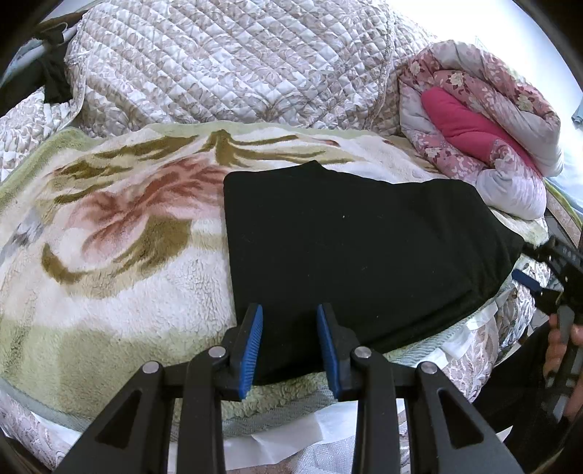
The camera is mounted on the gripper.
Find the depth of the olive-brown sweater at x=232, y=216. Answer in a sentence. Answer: I don't see the olive-brown sweater anywhere in the frame.
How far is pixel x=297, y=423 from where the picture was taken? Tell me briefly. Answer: Around 0.094 m.
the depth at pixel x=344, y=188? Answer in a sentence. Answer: It's about 0.236 m away.
